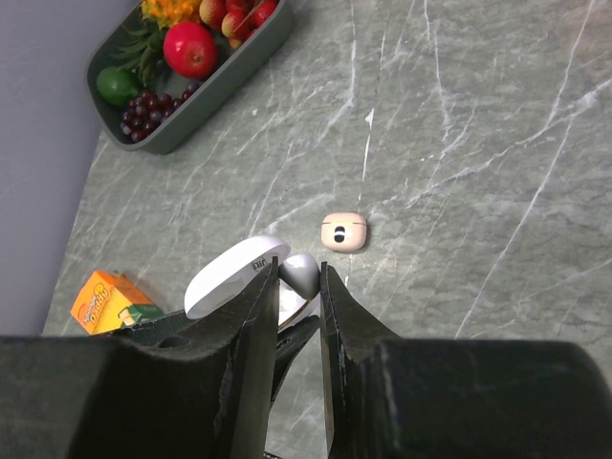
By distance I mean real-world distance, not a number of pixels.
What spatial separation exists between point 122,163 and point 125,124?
80 millimetres

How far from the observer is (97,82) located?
61.9 centimetres

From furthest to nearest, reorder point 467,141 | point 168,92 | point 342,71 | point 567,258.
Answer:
point 168,92 > point 342,71 > point 467,141 > point 567,258

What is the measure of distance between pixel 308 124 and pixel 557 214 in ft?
1.031

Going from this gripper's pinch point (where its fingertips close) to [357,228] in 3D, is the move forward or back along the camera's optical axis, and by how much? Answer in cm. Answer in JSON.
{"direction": "forward", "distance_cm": 27.9}

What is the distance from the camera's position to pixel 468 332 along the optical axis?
381 millimetres

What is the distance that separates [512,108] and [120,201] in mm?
583

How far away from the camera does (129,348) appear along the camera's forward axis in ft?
0.110

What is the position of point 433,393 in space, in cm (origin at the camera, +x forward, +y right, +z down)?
(3.1, 1.0, 1.4)

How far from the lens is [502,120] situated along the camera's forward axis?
1.368 feet

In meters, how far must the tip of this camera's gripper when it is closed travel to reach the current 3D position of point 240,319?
0.061

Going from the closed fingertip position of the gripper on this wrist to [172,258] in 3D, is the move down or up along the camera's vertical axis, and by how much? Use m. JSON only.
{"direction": "down", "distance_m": 0.027}

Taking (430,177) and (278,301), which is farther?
(430,177)

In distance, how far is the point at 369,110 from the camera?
0.483 m

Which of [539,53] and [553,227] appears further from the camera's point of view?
[539,53]

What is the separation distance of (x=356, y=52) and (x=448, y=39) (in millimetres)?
120

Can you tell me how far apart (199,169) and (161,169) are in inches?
3.06

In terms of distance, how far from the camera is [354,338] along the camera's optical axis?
0.257 ft

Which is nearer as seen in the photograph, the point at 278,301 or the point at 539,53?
the point at 278,301

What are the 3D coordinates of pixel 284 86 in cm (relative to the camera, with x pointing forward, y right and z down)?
(54.5, -4.1, -20.4)

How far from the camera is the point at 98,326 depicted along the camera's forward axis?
50.7 centimetres

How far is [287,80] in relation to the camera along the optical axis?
0.545m

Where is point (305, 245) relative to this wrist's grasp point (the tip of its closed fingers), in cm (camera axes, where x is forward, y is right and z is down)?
(32.3, -0.4, 0.4)

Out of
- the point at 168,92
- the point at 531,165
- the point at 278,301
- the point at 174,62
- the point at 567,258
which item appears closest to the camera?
the point at 278,301

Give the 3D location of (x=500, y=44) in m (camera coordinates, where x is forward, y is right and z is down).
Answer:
(0.438, 0.221, -0.215)

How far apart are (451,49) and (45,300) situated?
2.463 feet

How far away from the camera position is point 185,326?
17.0cm
